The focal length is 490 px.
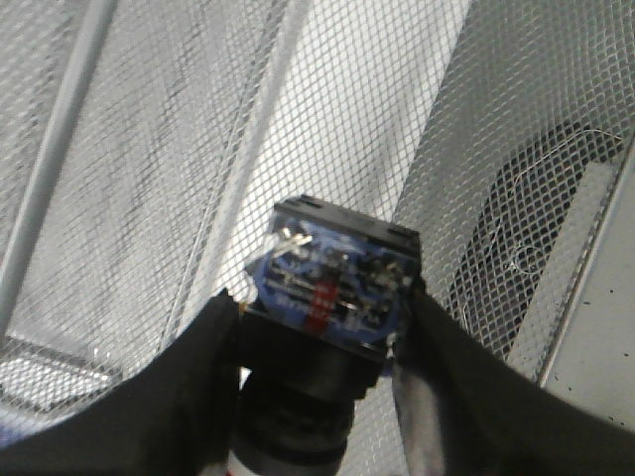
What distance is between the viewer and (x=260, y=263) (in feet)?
0.353

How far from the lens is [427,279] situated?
0.942 feet

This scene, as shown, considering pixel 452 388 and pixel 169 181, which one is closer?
pixel 452 388

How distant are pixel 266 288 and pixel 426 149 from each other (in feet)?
0.646

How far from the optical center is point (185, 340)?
0.093 meters

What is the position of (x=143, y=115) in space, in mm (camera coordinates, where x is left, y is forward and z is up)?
(101, 281, 58)

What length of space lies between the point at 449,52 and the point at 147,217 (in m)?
0.200

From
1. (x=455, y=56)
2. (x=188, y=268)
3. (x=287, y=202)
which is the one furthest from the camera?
(x=188, y=268)

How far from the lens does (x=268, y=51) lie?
28.3 centimetres

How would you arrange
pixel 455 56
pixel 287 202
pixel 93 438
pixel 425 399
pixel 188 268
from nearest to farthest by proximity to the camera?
1. pixel 93 438
2. pixel 425 399
3. pixel 287 202
4. pixel 455 56
5. pixel 188 268

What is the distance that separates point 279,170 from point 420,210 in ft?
0.282

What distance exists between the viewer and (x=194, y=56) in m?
0.278

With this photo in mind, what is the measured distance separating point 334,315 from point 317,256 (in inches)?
0.51

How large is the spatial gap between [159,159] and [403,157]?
142 mm

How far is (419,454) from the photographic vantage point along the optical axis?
9.5cm

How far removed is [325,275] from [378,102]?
197 mm

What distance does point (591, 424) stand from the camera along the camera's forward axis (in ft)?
0.214

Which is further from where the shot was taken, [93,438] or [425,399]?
[425,399]

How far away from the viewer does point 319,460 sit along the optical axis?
101 millimetres

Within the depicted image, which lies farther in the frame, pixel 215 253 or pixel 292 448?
pixel 215 253

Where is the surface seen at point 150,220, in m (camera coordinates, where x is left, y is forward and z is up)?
(0.100, 0.291, -0.003)

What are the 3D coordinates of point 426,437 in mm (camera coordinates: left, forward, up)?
(-20, 91, -41)

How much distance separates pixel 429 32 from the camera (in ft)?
0.908
